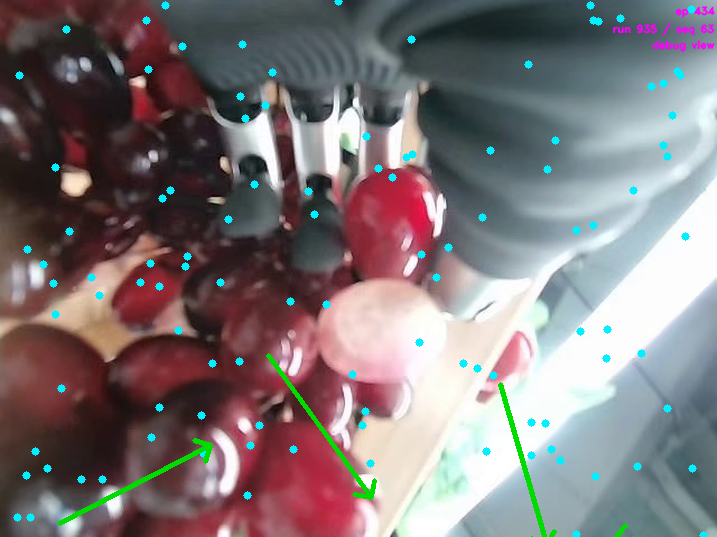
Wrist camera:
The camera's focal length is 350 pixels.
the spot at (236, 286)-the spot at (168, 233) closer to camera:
the spot at (236, 286)
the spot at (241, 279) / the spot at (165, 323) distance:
36 millimetres
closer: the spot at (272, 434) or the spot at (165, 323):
the spot at (272, 434)
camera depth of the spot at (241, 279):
100 millimetres
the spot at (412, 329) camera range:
88 millimetres
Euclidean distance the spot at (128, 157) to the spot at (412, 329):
99 millimetres
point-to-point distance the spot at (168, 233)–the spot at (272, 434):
81 millimetres
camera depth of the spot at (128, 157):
106 millimetres
